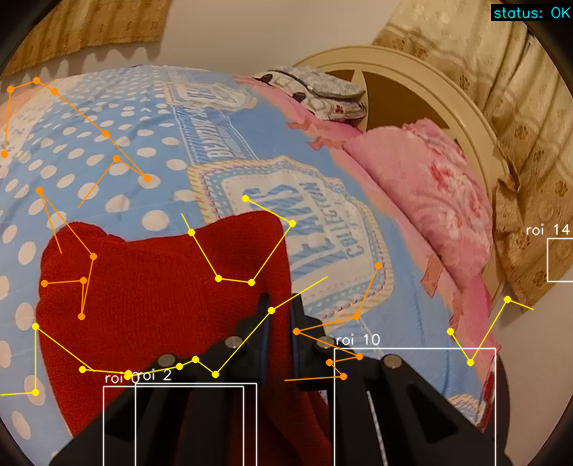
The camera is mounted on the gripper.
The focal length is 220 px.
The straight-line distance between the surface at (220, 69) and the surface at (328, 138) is 1534 millimeters.
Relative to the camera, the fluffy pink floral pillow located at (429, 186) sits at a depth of 506 millimeters.
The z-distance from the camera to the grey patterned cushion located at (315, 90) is 818 millimeters.
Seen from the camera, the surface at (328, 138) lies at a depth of 634 millimeters.
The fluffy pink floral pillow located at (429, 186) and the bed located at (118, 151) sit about 729 millimeters from each other.
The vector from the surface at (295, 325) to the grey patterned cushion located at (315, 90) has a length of 1056 millimeters.
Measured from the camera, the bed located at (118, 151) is 251 millimeters away.
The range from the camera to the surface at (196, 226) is 236 millimeters.
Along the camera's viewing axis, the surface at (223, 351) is 72 millimeters out.
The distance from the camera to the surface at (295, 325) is 90 millimeters.
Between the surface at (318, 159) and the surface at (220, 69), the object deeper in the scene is the surface at (220, 69).
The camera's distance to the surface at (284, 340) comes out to 99 millimeters.
